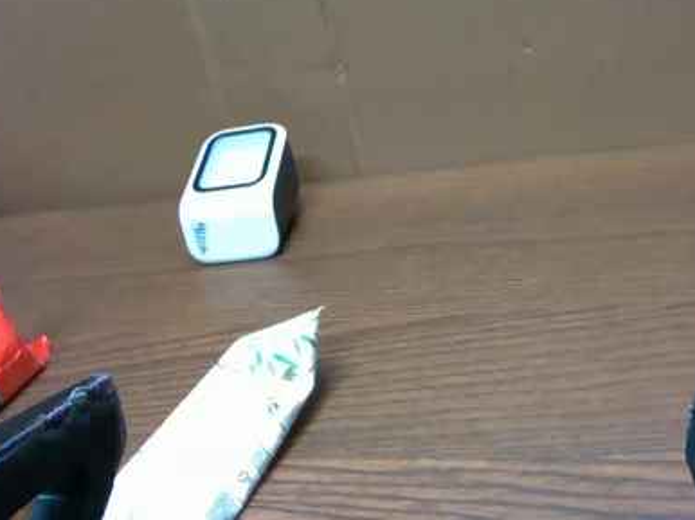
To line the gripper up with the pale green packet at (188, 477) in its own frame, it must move 16.9 centimeters down.
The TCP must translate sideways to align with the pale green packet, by 10.4 centimeters left.
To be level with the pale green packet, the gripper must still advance 12.5 centimeters.
